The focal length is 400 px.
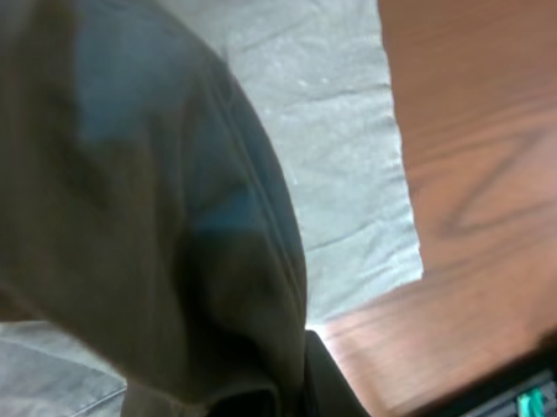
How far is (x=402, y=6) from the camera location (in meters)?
0.244

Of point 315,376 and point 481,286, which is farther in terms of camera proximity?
point 481,286

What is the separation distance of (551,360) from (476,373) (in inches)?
2.85

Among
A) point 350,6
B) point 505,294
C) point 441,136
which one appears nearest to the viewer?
point 350,6

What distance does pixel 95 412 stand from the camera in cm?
26.5

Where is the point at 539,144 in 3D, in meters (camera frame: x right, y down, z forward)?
(0.193, -0.047, 0.290)

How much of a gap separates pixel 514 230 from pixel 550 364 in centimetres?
13.8

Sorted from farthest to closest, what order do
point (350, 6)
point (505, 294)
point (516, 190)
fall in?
point (505, 294), point (516, 190), point (350, 6)

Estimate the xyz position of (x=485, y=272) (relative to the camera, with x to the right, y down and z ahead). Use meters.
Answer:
(0.163, 0.050, 0.311)

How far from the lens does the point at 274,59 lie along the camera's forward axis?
0.235m

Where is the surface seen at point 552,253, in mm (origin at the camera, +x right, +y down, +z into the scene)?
(225, 37, 321)

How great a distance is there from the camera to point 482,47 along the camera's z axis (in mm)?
261

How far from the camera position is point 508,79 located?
0.271 meters

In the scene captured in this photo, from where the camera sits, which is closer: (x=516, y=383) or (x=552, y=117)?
(x=552, y=117)

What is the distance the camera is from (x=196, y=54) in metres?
0.227

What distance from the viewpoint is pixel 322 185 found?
0.261 metres

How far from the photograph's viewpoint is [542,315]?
33.7cm

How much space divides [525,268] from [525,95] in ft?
0.451

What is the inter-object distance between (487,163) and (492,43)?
8.1cm

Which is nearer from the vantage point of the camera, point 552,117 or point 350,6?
point 350,6

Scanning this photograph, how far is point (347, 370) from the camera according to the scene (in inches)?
12.12

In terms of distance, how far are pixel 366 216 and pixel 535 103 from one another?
148 millimetres

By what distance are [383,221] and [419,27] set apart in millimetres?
127
